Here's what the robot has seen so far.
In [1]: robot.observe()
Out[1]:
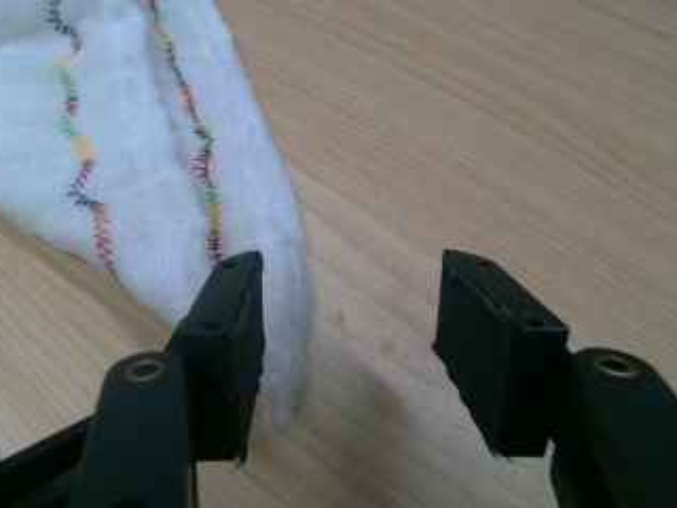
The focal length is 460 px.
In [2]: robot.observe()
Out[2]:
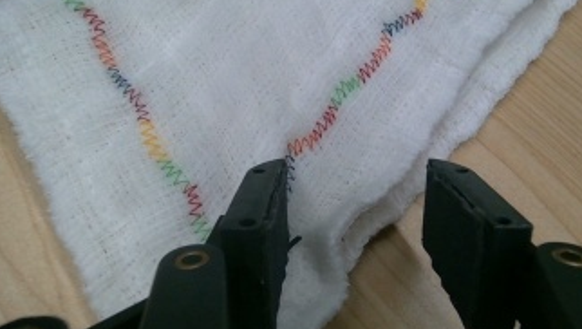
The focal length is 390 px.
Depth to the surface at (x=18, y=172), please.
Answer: The depth is 11.6 centimetres.
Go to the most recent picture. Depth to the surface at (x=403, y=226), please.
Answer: Close to 10.6 centimetres.
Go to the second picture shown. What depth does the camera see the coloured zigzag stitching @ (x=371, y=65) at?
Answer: Looks like 12.0 centimetres.
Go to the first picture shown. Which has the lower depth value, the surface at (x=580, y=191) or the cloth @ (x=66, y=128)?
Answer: The cloth @ (x=66, y=128) is closer to the camera.
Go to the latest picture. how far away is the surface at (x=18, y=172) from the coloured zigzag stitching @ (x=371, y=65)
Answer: About 10.6 centimetres, straight-line.
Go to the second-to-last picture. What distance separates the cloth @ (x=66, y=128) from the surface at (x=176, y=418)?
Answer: Estimated: 13.0 centimetres.
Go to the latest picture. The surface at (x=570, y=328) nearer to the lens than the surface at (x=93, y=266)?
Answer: yes
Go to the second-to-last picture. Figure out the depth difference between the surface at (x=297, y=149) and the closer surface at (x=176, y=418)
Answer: The surface at (x=297, y=149) sits 11.4 centimetres further back.
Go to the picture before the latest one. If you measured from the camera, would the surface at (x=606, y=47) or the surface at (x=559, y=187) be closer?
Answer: Looks like the surface at (x=559, y=187).
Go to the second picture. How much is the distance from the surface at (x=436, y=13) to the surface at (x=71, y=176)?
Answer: ~13.1 centimetres
